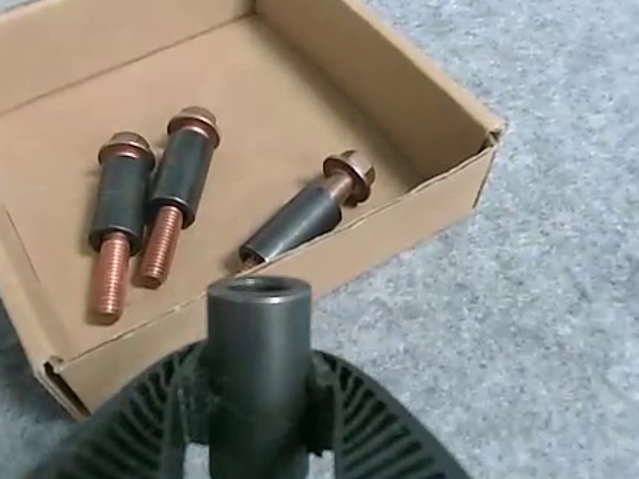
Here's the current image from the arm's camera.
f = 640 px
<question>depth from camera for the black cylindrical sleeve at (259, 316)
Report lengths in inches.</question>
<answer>4.4 inches.</answer>
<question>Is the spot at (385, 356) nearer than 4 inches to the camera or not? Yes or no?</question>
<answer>No.</answer>
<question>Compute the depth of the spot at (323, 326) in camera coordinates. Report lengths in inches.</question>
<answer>8.1 inches.</answer>
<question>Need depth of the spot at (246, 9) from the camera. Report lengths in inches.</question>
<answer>11.8 inches.</answer>
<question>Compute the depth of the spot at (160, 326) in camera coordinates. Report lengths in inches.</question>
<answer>6.6 inches.</answer>
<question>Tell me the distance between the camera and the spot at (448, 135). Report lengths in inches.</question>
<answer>8.7 inches.</answer>
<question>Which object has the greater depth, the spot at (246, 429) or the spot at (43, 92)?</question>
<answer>The spot at (43, 92).</answer>
